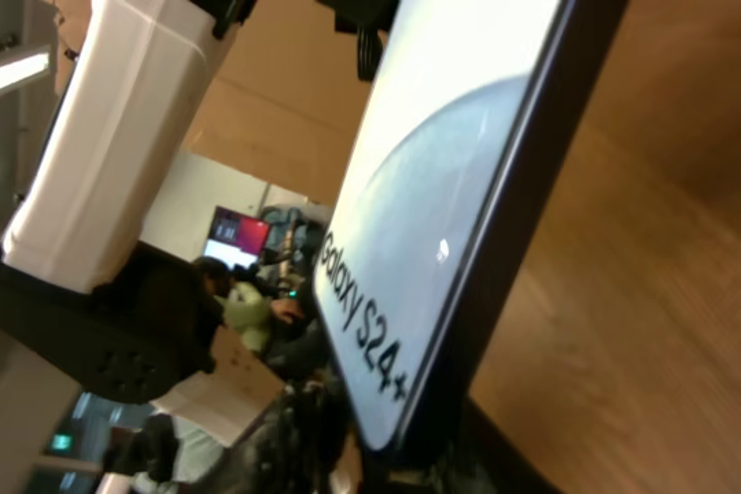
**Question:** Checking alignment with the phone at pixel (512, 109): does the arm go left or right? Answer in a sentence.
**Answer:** Compared with the jaws, the phone at pixel (512, 109) is off to the right.

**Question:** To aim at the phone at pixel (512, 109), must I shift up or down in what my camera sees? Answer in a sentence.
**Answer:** In image space, the end effector points at the phone at pixel (512, 109) after moving up.

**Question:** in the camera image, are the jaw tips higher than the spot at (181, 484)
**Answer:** Yes.

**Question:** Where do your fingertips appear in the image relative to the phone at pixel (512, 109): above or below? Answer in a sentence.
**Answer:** In the image, the fingertips are below the phone at pixel (512, 109).

